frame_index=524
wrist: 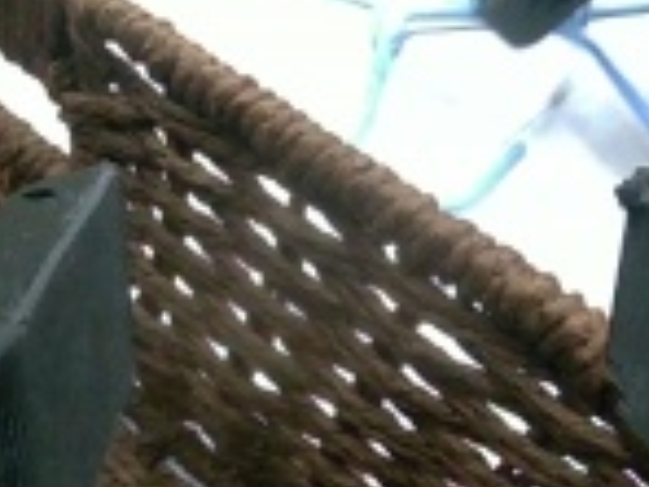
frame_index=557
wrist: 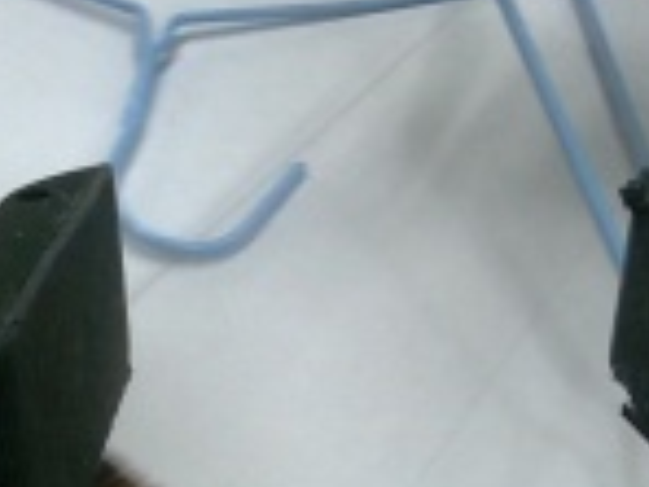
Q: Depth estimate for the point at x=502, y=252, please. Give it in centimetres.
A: about 30 centimeters
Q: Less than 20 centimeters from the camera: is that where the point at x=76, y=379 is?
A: yes
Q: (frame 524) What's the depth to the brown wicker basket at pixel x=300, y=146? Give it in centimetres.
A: about 15 centimeters
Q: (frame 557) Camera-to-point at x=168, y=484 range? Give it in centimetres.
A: about 23 centimeters
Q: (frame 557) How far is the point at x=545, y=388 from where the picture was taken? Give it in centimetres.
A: about 27 centimeters
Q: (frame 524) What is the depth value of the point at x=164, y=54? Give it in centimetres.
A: about 17 centimeters
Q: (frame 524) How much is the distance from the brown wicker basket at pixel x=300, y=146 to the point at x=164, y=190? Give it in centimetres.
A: about 4 centimeters
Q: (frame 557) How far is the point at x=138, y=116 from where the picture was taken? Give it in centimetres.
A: about 30 centimeters
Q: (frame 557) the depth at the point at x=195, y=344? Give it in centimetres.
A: about 26 centimeters
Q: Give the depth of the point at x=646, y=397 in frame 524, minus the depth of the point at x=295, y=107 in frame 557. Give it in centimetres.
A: -21 centimeters
